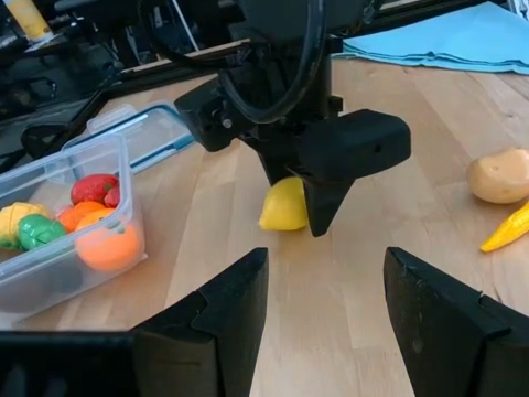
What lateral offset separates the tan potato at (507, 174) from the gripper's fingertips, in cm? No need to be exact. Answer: right by 15 cm
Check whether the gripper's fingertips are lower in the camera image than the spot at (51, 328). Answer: no
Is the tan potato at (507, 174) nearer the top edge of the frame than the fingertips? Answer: yes
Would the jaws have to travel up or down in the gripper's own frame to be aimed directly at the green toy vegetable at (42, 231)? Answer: down
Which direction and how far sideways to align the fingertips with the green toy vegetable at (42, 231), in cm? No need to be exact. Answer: left by 23 cm
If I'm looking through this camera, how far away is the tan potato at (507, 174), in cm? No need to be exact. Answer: about 27 cm
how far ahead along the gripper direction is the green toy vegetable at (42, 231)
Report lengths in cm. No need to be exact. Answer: about 18 cm
